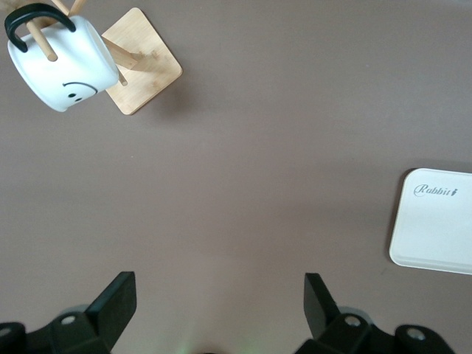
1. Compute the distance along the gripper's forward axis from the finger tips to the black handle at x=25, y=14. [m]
0.146 meters
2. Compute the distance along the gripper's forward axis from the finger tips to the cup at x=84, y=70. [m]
0.183 meters
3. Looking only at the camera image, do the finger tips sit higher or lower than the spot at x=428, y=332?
Higher
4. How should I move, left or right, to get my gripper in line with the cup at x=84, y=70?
Left
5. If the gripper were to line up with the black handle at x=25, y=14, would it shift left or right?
Left
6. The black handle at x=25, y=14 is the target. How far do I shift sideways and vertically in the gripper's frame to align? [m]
Left 0.207 meters, up 0.220 meters
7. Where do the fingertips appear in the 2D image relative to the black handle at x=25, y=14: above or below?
Below
